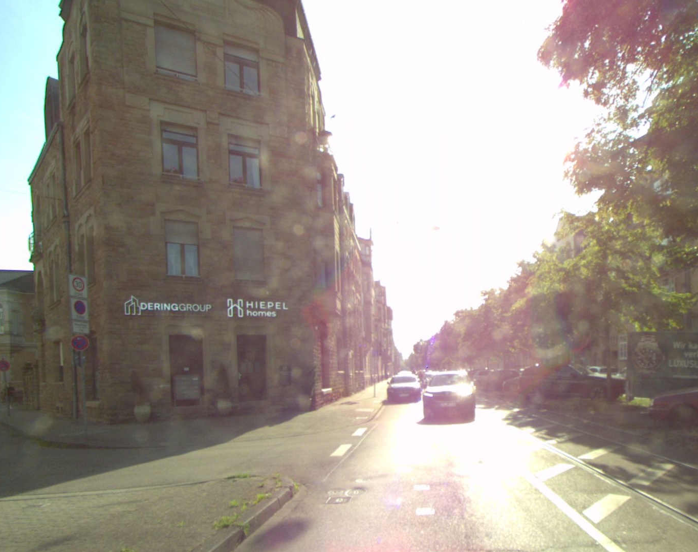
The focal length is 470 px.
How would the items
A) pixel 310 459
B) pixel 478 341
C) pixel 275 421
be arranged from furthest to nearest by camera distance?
pixel 478 341 → pixel 275 421 → pixel 310 459

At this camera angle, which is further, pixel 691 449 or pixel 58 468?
pixel 58 468

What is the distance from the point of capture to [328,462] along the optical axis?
881cm

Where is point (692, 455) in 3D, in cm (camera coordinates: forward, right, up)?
(669, 583, -296)

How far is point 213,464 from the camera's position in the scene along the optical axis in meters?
9.35

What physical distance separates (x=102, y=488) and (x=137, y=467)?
77.1 inches

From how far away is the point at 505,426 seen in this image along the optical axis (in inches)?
481

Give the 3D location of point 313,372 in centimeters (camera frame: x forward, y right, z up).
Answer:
(1851, -134, -385)

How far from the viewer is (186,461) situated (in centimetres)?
992

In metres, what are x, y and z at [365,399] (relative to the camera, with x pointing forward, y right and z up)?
(26.51, 0.97, -7.16)

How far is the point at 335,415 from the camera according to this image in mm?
17582

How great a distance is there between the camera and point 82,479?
28.0 feet

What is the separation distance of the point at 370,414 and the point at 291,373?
3505mm

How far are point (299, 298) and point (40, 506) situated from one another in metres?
13.1

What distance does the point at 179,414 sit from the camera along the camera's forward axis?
57.1 feet

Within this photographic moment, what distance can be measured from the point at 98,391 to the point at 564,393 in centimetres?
1780

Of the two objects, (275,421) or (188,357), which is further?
(188,357)

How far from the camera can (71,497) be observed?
704 centimetres

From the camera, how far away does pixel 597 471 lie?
20.6ft

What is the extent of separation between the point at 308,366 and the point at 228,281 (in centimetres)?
431

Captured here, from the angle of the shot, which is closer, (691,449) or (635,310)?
(691,449)

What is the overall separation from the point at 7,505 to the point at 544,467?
25.9ft

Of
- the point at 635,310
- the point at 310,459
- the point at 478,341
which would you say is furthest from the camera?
the point at 478,341
